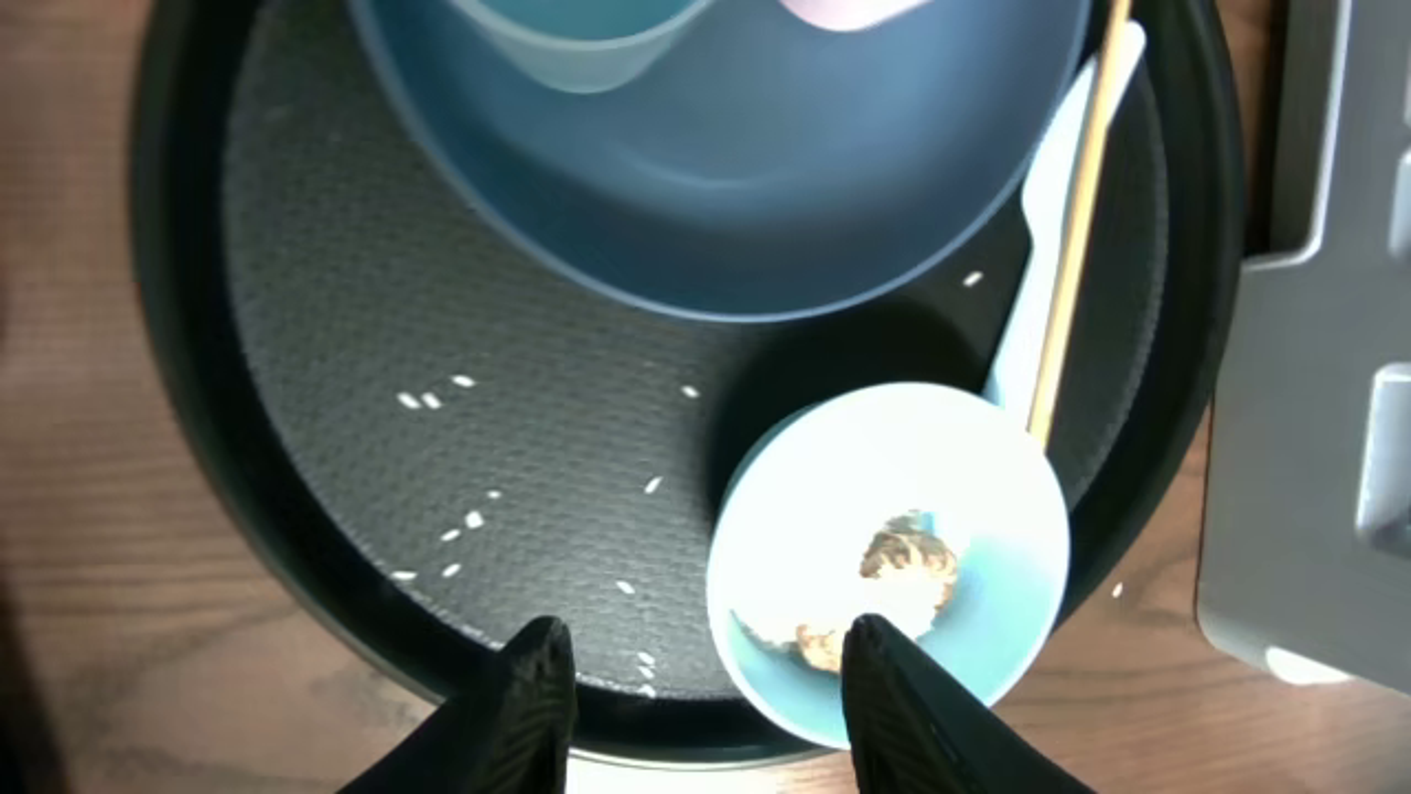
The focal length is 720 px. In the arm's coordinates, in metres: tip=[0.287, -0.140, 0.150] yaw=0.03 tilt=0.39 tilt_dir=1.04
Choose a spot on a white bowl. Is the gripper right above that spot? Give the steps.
White bowl: at (905, 448)
Going straight down, the gripper lands at: (612, 437)
Offset right in the picture: about 0.101 m
Offset up in the picture: about -0.004 m
Picture right, in the arm's axes = (cos(yaw), sin(yaw)) = (cos(0.03), sin(0.03)) = (1.000, 0.030)
Picture up, in the arm's axes = (-sin(yaw), cos(yaw)) = (-0.030, 1.000)
Move = offset right * picture right + offset up * picture up = 0.101 * (1.000, 0.030) + (-0.004) * (-0.030, 1.000) = (0.101, -0.001) m
Goal = tip + move = (0.287, -0.140) + (0.101, -0.001) = (0.388, -0.141) m
Distance to move = sqrt(0.101^2 + (-0.001)^2) = 0.101 m
Lined up (within 0.02 m)? 0.101 >= 0.02, so no
